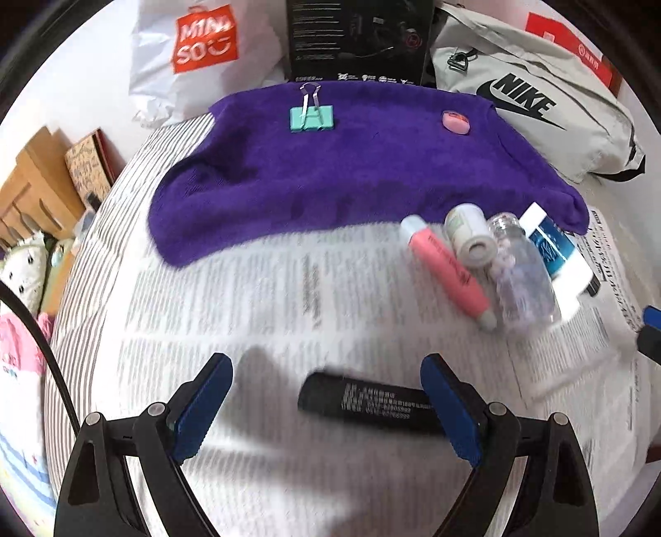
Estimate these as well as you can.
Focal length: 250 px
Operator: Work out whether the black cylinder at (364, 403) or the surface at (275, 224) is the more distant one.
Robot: surface at (275, 224)
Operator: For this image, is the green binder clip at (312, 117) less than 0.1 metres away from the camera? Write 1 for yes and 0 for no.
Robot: 0
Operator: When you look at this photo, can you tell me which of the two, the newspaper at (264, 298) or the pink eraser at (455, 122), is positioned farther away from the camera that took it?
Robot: pink eraser
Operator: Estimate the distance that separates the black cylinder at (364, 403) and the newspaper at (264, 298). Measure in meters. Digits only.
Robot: 0.079
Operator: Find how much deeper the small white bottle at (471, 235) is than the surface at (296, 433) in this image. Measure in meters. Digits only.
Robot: 0.024
